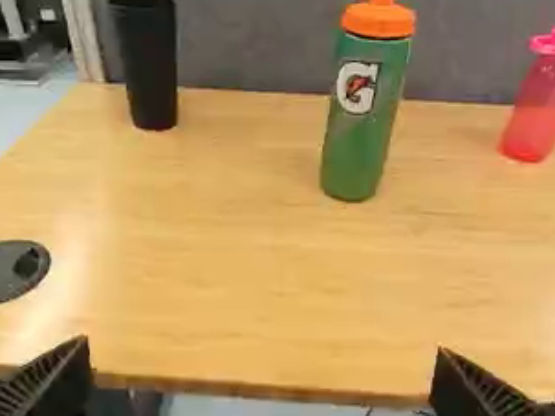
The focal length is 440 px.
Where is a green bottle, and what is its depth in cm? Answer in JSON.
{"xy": [356, 120], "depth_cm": 45.2}
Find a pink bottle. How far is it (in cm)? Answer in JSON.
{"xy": [546, 96], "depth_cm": 54.9}
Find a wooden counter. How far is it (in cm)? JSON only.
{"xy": [207, 255], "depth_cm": 43.3}
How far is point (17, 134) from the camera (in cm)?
204.3
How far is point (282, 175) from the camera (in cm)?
55.8
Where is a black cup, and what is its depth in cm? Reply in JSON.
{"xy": [145, 61], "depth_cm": 57.1}
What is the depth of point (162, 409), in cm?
100.9
